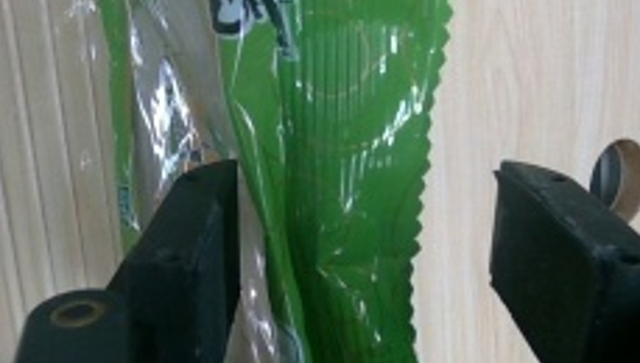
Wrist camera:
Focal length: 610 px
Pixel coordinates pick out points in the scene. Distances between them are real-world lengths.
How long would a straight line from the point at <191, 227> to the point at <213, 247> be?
About 0.4 cm.

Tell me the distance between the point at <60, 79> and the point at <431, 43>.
About 15.8 cm.

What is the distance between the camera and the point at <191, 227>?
About 7.6 cm.

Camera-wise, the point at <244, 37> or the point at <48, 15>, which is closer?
The point at <244, 37>.

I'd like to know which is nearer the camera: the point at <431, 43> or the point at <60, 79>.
The point at <431, 43>.

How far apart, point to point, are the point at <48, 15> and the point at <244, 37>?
About 13.9 cm.

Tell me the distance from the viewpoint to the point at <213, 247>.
About 7.7 cm.

